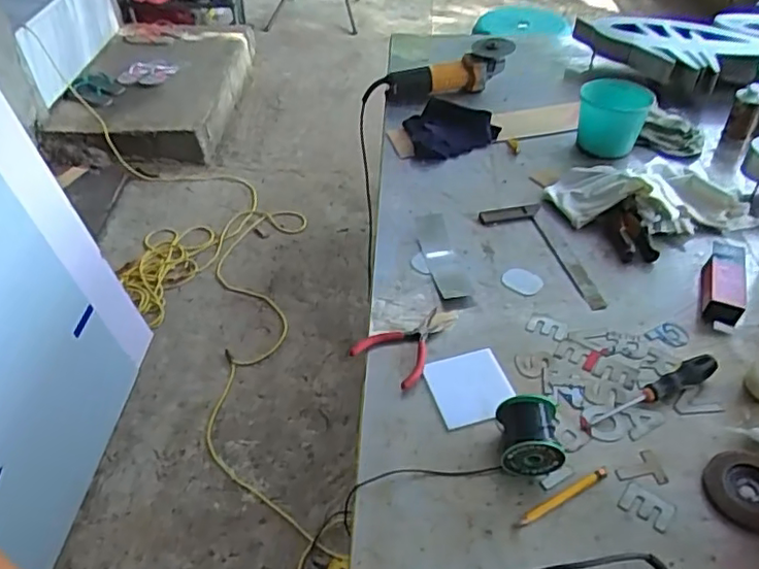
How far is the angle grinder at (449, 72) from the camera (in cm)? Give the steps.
Edges: (388, 97), (514, 50)
Physical size across the line of sight ~ 30.1 cm
Size in the image = sqrt((514 - 388)**2 + (97 - 50)**2) = 134 px
Focal length ~ 630 px
Depth = focal length * physical size / size in the image = 630 * 30.1 / 134 = 141.5 cm
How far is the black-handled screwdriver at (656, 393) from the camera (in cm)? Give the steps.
Edges: (580, 421), (717, 361)
Physical size across the line of sight ~ 18.9 cm
Size in the image = sqrt((717 - 580)**2 + (421 - 361)**2) = 150 px
Depth = focal length * physical size / size in the image = 630 * 18.9 / 150 = 79.4 cm
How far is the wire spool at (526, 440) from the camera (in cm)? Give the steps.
Edges: (530, 395), (530, 476)
Physical size across the line of sight ~ 9.5 cm
Size in the image = 476 - 395 = 81 px
Depth = focal length * physical size / size in the image = 630 * 9.5 / 81 = 73.9 cm
